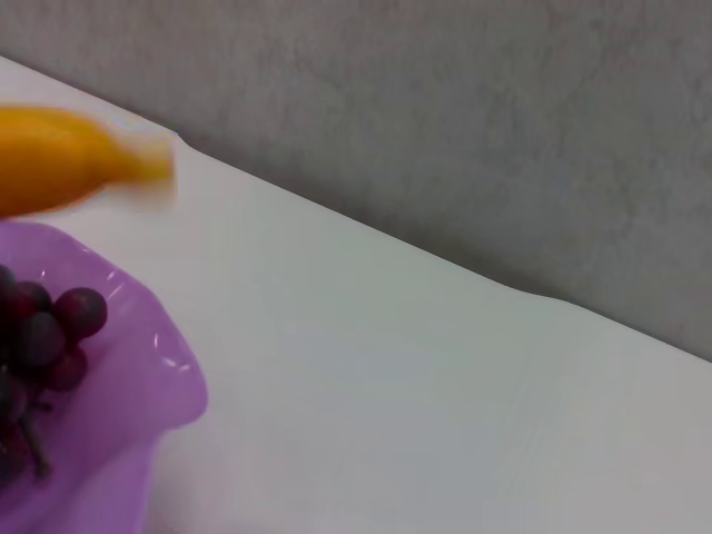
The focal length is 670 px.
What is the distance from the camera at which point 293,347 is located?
0.364 m

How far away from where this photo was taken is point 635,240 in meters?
0.517

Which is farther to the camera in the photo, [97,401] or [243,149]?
[243,149]

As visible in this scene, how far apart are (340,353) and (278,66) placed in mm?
317

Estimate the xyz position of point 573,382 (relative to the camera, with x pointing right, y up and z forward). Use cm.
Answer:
(13.1, -7.1, 42.3)

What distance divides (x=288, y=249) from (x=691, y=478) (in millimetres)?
286

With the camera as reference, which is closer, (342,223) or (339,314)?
(339,314)

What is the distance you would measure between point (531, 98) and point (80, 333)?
37.9 centimetres

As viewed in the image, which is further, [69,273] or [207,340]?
[207,340]

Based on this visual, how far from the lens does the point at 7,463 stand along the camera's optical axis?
0.227m

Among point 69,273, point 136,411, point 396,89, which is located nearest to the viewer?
point 136,411

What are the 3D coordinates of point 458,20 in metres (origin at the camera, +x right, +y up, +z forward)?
(0.072, 0.187, 0.511)

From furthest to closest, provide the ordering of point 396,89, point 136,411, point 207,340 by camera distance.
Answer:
point 396,89 > point 207,340 > point 136,411

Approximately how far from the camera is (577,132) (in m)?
0.503

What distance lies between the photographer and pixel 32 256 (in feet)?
0.886

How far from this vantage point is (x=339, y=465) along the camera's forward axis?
0.289 metres

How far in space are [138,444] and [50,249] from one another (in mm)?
104

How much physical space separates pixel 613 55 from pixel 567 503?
314mm

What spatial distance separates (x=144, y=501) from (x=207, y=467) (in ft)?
0.276

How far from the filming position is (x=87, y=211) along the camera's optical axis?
1.450ft

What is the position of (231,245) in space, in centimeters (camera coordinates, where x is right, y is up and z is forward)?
(-9.0, 1.6, 46.1)

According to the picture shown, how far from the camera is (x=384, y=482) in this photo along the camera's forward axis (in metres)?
0.288

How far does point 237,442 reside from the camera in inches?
11.19
